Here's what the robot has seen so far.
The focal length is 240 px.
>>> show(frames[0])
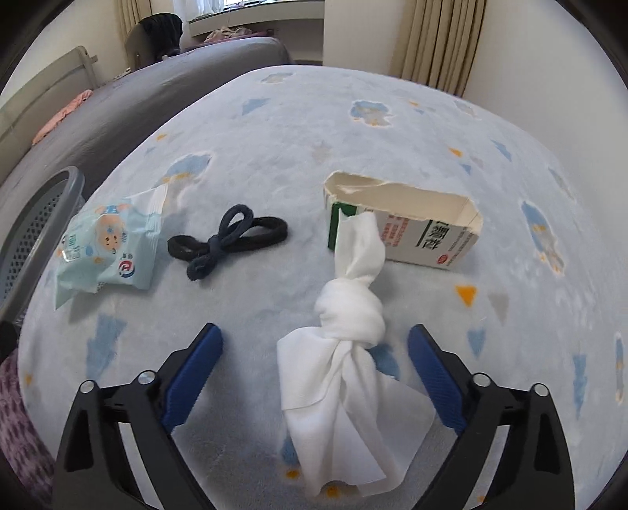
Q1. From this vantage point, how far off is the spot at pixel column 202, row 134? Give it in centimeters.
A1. 21.1 cm

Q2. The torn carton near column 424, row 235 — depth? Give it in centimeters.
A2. 11.3 cm

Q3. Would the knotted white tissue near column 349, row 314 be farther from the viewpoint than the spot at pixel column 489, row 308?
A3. no

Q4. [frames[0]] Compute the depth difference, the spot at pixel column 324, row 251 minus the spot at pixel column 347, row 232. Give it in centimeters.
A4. 3.2 cm

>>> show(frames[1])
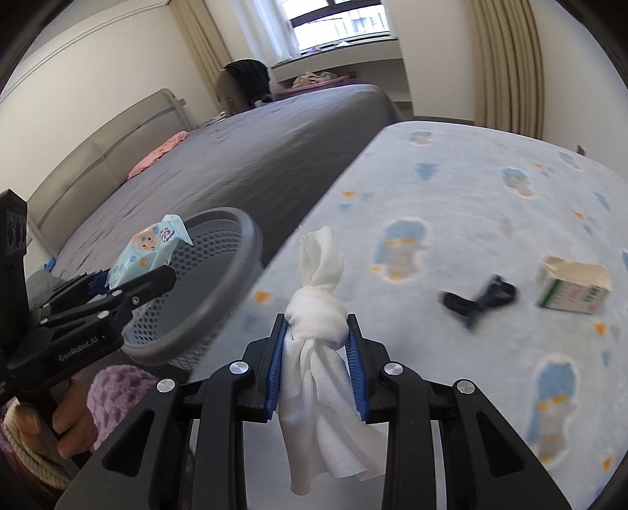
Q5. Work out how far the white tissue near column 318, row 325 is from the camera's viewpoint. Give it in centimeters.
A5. 10.5 cm

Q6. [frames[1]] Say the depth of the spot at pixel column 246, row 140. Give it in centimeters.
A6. 60.3 cm

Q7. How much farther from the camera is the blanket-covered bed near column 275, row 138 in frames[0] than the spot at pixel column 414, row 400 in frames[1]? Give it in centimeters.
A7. 13.9 cm

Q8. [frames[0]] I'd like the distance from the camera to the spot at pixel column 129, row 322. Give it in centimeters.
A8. 11.0 cm

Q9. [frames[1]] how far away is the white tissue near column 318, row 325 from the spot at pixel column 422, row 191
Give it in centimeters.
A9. 24.7 cm

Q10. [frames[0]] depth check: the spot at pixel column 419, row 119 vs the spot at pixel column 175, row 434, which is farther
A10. the spot at pixel column 419, row 119

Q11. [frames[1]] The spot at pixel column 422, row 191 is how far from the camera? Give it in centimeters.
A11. 27.3 cm

